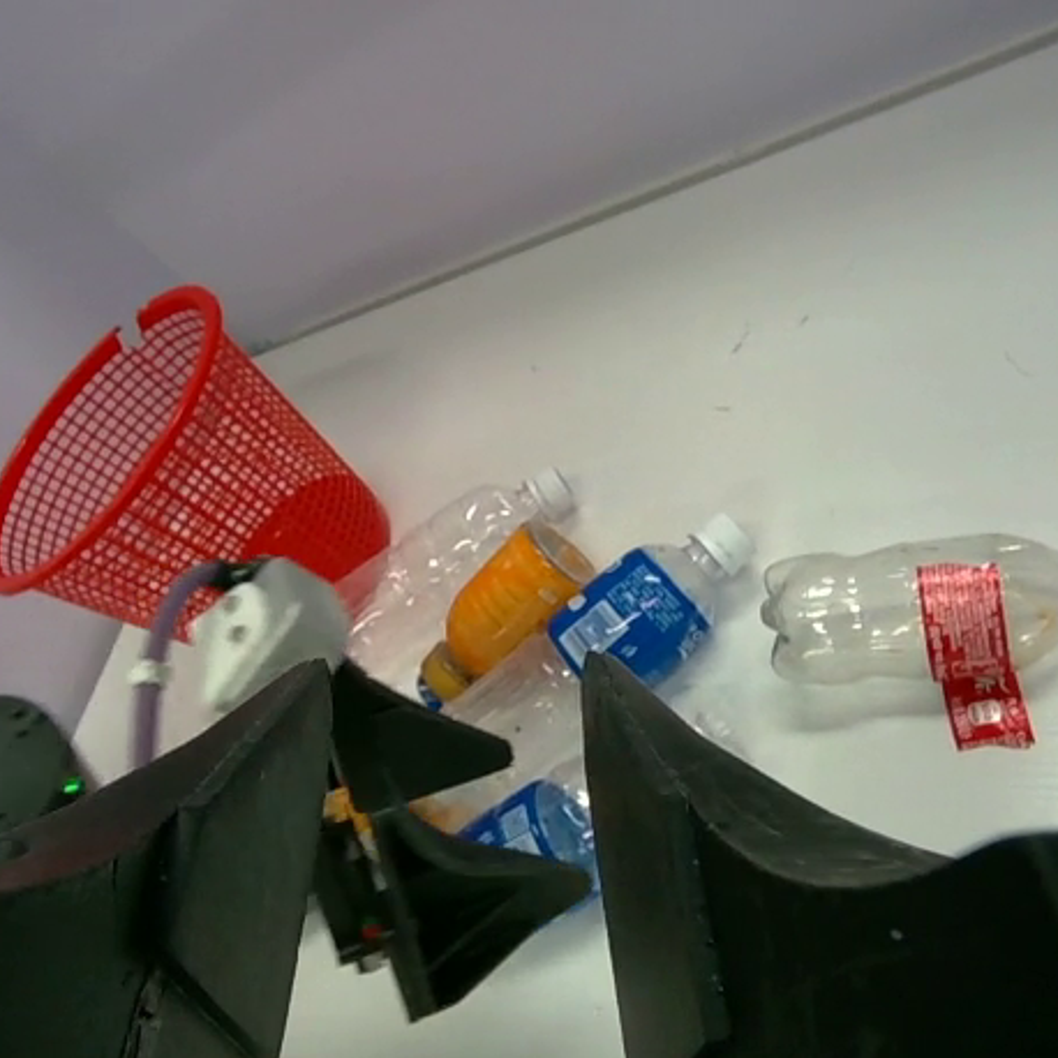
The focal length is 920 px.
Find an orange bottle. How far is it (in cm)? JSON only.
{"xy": [537, 571], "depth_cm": 51.9}
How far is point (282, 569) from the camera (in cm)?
28.9
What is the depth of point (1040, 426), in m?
0.45
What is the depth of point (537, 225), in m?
0.85
